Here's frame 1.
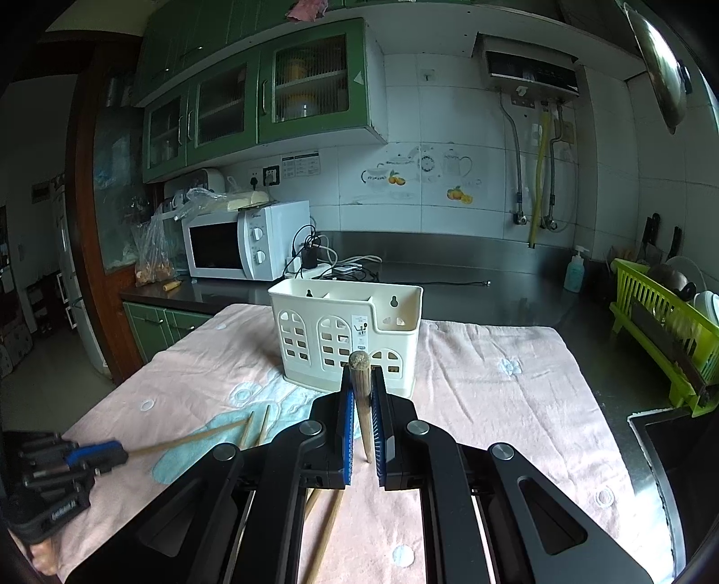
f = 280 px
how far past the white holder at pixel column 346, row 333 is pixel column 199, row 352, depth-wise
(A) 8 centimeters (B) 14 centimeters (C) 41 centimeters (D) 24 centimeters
B
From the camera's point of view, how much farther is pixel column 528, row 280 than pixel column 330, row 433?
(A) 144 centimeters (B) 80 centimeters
B
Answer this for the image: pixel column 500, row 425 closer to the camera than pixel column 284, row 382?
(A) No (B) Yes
B
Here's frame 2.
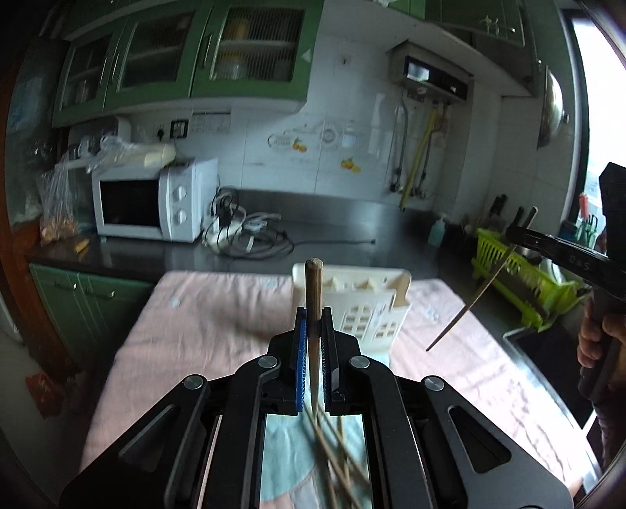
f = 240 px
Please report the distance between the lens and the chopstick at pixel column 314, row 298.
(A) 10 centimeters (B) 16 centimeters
A
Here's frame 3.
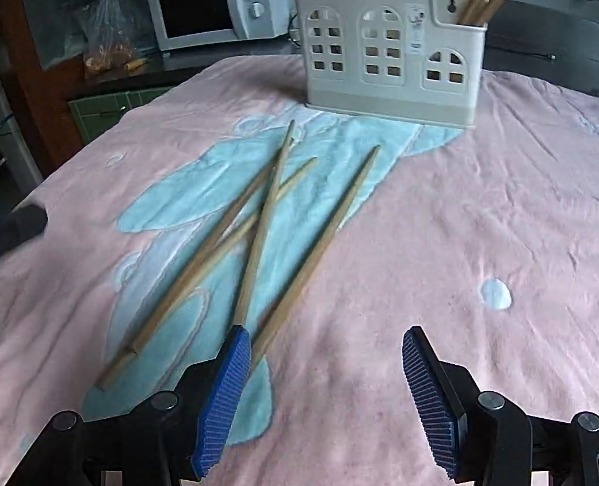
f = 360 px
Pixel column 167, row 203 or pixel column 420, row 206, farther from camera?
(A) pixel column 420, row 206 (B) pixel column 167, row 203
B
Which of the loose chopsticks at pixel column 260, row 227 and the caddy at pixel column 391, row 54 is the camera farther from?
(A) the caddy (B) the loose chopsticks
A
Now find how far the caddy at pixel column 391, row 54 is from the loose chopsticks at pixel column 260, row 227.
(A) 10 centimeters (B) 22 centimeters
B
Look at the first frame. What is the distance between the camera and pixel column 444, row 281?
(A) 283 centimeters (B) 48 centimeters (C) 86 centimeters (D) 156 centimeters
C
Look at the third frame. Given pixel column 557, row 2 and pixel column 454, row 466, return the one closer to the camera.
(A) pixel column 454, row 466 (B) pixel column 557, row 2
A
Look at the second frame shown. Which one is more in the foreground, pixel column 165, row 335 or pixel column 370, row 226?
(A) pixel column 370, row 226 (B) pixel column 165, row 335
B
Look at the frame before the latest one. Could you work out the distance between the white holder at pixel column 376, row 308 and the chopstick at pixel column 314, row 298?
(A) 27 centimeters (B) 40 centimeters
A
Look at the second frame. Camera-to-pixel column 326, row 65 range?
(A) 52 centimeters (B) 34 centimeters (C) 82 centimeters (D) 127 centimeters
C
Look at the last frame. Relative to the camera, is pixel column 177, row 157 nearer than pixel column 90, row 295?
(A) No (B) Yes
A
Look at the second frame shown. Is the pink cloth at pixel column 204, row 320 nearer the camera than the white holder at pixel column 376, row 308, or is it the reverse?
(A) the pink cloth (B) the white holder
B
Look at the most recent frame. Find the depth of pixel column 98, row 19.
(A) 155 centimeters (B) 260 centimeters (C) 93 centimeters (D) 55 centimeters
C
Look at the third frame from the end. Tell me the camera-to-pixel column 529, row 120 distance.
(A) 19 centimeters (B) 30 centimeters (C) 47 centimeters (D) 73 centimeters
D
